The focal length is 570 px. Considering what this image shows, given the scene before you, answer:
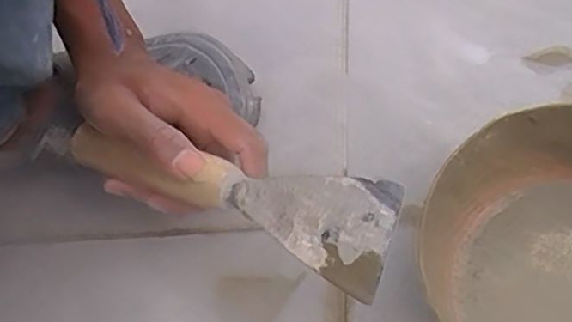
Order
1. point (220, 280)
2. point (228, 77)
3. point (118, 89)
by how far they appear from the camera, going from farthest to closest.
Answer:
1. point (228, 77)
2. point (220, 280)
3. point (118, 89)

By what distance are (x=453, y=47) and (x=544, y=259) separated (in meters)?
0.208

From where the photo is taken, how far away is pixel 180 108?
359mm

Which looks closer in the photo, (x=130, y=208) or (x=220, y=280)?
(x=220, y=280)

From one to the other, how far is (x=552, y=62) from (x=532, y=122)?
0.443ft

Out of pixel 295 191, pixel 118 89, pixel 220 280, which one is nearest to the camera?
pixel 295 191

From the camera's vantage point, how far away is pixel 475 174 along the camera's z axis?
0.346 m

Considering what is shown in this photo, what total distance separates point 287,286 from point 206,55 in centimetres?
18.2

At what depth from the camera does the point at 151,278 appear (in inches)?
16.23

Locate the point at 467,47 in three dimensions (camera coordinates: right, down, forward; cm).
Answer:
(15.4, -9.7, 47.1)

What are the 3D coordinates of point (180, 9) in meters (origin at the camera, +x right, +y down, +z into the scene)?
(-0.093, -0.140, 0.568)

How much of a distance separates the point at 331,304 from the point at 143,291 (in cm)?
12.8

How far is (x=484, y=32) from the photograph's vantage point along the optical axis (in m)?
0.477

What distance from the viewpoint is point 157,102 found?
14.17 inches

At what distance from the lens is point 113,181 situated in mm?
394

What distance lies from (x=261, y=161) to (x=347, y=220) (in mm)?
74

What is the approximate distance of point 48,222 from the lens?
0.460 meters

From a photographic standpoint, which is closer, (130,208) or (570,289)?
(570,289)

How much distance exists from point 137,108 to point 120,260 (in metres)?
0.126

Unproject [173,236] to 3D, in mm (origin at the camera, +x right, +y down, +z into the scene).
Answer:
(-77, 54, 425)

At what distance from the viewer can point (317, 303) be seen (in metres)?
0.373

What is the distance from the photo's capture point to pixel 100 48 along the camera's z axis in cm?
38.7

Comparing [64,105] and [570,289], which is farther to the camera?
[64,105]
